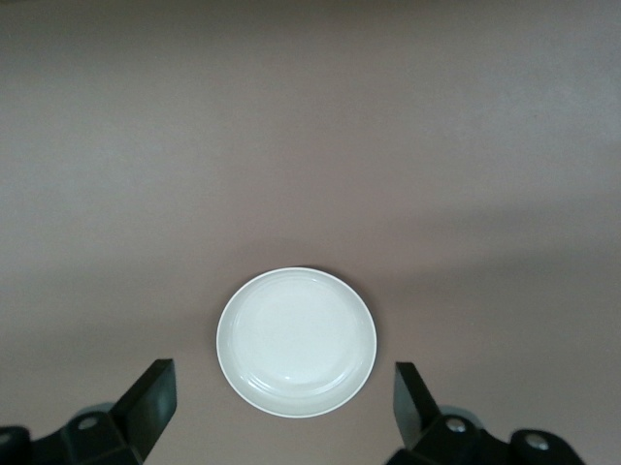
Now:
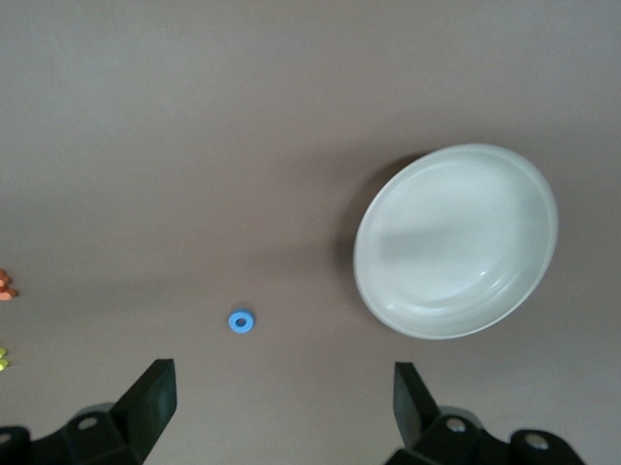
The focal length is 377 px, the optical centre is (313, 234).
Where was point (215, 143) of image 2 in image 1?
[122, 263]
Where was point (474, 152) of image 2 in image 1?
[301, 271]
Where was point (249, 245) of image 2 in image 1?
[147, 336]
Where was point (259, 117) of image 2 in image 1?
[151, 246]
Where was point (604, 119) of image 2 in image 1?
[410, 244]
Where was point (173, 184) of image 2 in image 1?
[93, 291]
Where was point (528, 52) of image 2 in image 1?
[339, 199]
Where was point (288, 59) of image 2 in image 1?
[169, 208]
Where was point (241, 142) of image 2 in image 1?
[139, 263]
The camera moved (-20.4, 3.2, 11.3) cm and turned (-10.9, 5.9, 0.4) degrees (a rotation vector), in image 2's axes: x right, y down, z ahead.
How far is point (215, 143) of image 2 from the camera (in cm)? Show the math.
Match in image 1: (122, 263)
Lens distortion: small
Corrected for the turn = (122, 263) rotated by (10.9, -5.9, -0.4) degrees = (70, 192)
Disparity in x = 70 - 215 = -145 px
Pixels from centre = 70 - 313 = -243 px
Depth = (focal length * move right - pixels from centre * move ahead) / disparity = (377 * (-20.4) - (-243) * 11.3) / (-145) = (-7690.8 - (-2745.9)) / (-145) = -4944.9 / (-145) = 34.1 cm
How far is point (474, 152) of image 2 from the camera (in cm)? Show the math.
Match in image 1: (301, 271)
Lens distortion: small
Corrected for the turn = (301, 271) rotated by (10.9, -5.9, -0.4) degrees = (262, 199)
Disparity in x = 262 - 474 = -212 px
Pixels from centre = 262 - 313 = -51 px
Depth = (focal length * move right - pixels from centre * move ahead) / disparity = (377 * (-20.4) - (-51) * 11.3) / (-212) = (-7690.8 - (-576.3)) / (-212) = -7114.5 / (-212) = 33.6 cm
